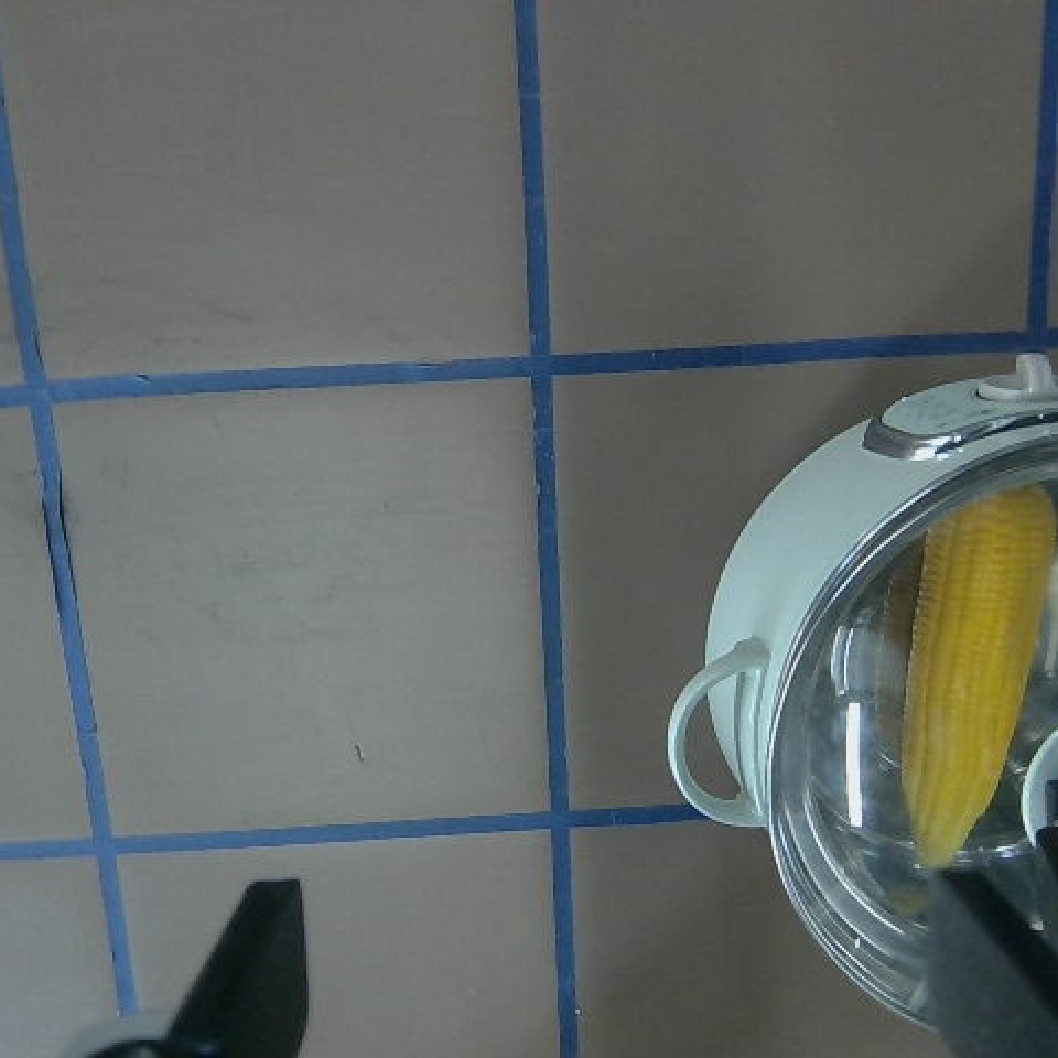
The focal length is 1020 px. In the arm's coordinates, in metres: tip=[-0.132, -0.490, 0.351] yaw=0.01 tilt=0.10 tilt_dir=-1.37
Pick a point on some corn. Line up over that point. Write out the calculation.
Corn: at (990, 552)
Where the gripper would land: (540, 505)
Gap right in the picture ≈ 0.182 m
Gap up in the picture ≈ -0.006 m
Picture right, in the arm's axes = (cos(yaw), sin(yaw)) = (cos(0.01), sin(0.01)) = (1.000, 0.010)
Picture up, in the arm's axes = (-sin(yaw), cos(yaw)) = (-0.010, 1.000)
Move = gap right · picture right + gap up · picture up = 0.182 · (1.000, 0.010) + (-0.006) · (-0.010, 1.000) = (0.182, -0.004) m
New position = tip + move = (-0.132, -0.490) + (0.182, -0.004) = (0.050, -0.494) m
Distance to move = √(0.182² + (-0.004)²) = 0.182 m
Lined up to begin with (within 0.02 m)? 0.182 ≥ 0.02, so no
